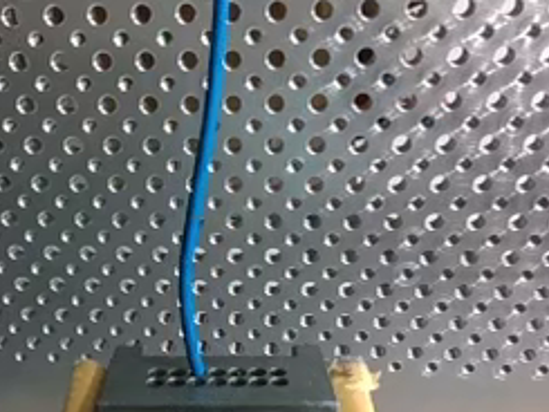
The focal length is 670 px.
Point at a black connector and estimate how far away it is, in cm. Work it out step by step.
Position in the image: (216, 401)
Edge pixels: (97, 405), (332, 402)
Size in the image = sqrt((332 - 97)^2 + (405 - 402)^2) = 235 px
Real size: about 4.2 cm
Depth = focal length * real size / size in the image = 670 * 4.2 / 235 = 12.0 cm
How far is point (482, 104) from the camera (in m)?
0.31
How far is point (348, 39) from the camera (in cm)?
30.0
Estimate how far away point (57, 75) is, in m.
0.32
